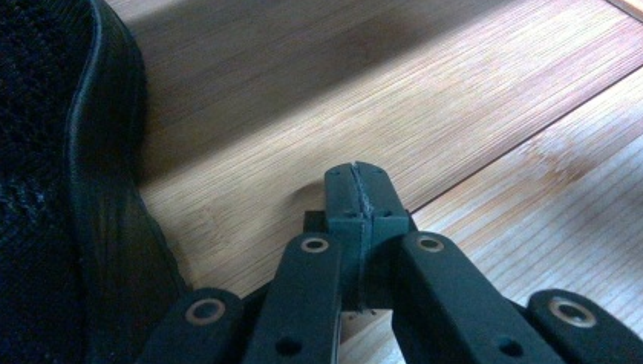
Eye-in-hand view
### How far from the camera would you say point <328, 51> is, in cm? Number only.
14.8

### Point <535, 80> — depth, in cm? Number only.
13.6

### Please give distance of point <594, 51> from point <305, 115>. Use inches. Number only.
5.0

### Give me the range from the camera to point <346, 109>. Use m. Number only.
0.134

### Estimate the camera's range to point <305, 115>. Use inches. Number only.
5.3

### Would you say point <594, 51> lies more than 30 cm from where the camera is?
nope

